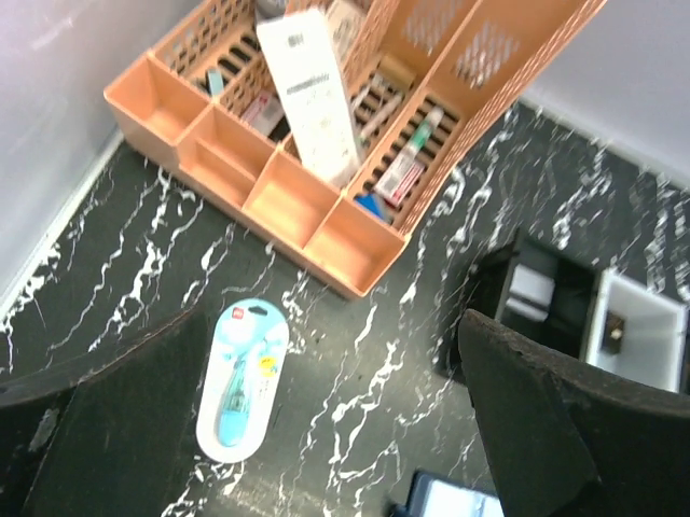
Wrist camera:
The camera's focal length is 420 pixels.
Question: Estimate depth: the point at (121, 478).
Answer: 9.1 cm

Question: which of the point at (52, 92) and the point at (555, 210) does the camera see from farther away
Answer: the point at (555, 210)

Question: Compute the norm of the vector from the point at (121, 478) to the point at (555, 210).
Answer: 63.3 cm

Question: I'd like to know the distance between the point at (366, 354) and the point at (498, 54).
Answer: 38.7 cm

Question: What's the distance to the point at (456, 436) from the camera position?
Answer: 48.8 cm

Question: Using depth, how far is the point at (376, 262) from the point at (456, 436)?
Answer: 22.3 cm

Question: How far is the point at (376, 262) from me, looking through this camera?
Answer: 50.2 cm

